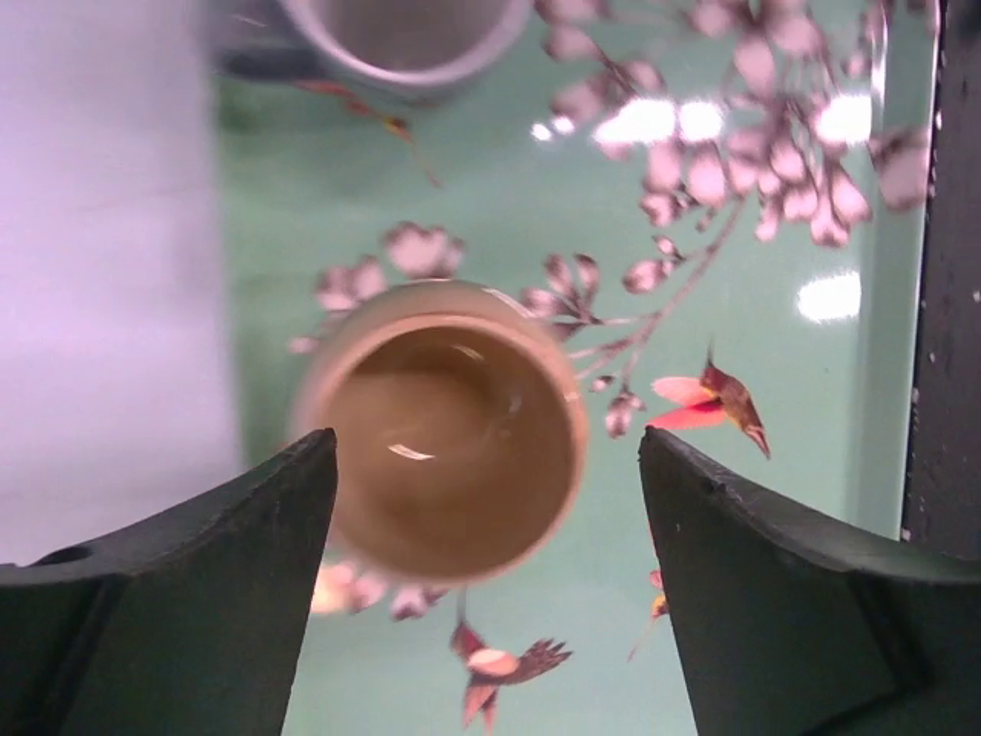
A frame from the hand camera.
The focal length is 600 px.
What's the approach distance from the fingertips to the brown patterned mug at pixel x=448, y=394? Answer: 0.079 m.
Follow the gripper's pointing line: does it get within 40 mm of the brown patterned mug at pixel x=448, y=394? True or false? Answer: False.
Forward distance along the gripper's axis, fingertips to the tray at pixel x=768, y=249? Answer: 0.140 m.
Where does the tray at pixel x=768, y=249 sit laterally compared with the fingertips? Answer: Right 0.130 m.
